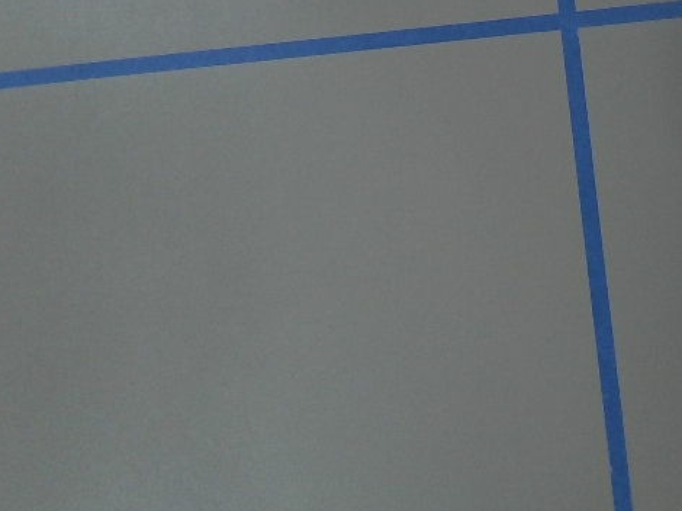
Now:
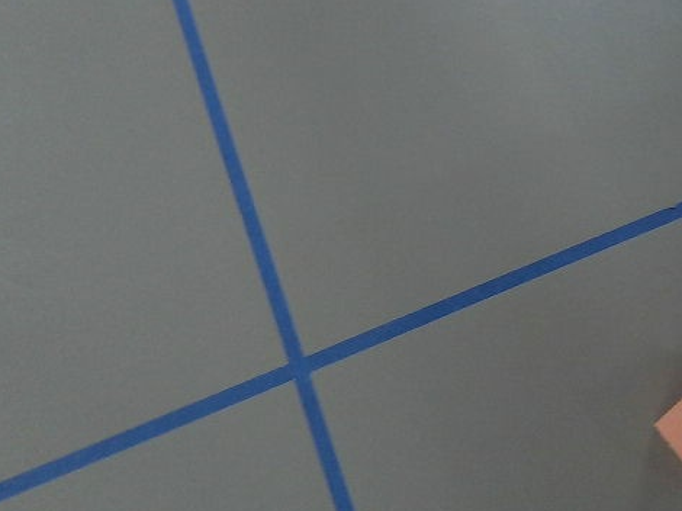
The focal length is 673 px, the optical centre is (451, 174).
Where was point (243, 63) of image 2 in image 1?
out of view
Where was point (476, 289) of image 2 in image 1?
out of view
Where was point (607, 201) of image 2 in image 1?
out of view
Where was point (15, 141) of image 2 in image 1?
out of view
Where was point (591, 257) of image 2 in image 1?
out of view
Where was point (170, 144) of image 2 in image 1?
out of view
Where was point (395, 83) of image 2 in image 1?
out of view
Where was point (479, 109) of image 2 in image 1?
out of view
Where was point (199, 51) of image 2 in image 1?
out of view
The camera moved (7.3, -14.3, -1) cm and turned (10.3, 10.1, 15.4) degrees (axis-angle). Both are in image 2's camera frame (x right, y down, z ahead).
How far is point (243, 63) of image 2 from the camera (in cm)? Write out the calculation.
Same point in image 1: out of view, so can't triangulate
Depth ≈ 47.2 cm
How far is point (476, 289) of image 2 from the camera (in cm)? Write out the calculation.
Same point in image 1: out of view, so can't triangulate
Depth ≈ 44.5 cm
